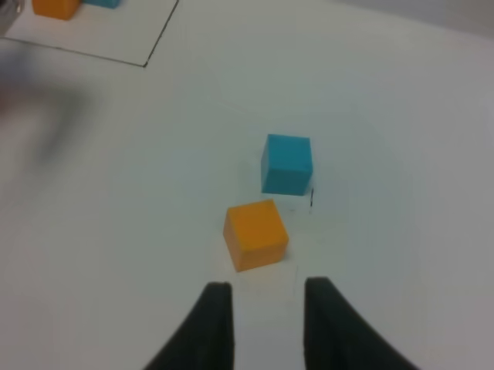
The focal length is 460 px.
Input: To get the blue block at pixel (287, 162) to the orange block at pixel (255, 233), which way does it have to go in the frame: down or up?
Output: down
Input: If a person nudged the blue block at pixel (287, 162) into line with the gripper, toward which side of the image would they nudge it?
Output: left
